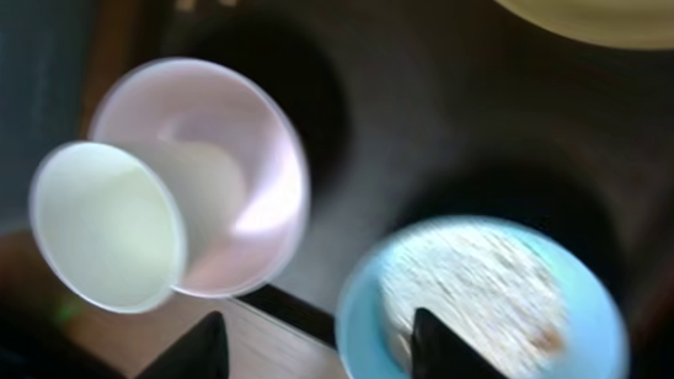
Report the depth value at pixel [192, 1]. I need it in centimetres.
22.2
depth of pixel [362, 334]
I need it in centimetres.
21.3
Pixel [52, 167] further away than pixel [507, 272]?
No
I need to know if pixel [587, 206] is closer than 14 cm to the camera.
No
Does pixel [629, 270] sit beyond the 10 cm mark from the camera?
Yes
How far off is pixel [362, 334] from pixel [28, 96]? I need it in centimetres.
23.2
